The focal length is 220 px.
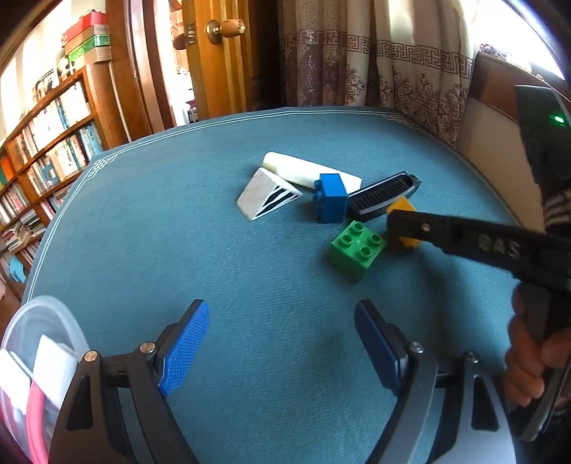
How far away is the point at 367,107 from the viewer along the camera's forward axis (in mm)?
417

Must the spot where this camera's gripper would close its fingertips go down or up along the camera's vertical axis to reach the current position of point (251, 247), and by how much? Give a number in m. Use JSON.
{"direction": "up", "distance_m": 0.032}

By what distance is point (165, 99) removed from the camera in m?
1.43

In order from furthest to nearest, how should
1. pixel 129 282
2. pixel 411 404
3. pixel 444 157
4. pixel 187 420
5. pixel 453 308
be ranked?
pixel 444 157, pixel 129 282, pixel 453 308, pixel 187 420, pixel 411 404

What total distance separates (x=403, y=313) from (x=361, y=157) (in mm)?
204

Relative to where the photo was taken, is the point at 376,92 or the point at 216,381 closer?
the point at 216,381

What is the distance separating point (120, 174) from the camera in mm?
270

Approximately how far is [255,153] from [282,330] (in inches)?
8.68

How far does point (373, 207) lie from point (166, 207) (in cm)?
20.1

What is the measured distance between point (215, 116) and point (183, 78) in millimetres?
2915

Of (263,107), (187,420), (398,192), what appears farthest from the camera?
(263,107)

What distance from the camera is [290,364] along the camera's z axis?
11.5cm

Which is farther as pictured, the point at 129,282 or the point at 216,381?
the point at 129,282

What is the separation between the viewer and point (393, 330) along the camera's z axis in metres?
0.08

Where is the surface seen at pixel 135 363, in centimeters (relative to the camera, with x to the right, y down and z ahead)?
(-5.4, 4.4, 5.8)

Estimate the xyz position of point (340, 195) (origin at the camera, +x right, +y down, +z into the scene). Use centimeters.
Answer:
(4.5, -3.7, 16.0)

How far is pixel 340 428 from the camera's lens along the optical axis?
88 mm

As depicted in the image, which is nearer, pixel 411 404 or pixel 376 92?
pixel 411 404

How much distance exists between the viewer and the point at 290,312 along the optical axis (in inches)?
5.36

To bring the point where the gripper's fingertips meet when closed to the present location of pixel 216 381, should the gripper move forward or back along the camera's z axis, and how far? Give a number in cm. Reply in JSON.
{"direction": "back", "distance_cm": 2.3}

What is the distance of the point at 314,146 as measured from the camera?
0.27 m

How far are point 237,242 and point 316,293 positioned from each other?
0.07 m

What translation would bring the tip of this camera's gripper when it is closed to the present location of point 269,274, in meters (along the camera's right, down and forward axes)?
(-0.008, -0.013, 0.024)

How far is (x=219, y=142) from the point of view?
29.4cm

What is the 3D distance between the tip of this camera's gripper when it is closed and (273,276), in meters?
0.03

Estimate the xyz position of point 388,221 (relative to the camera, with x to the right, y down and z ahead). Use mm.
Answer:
(79, -17, 148)

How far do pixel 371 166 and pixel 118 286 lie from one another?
0.974ft
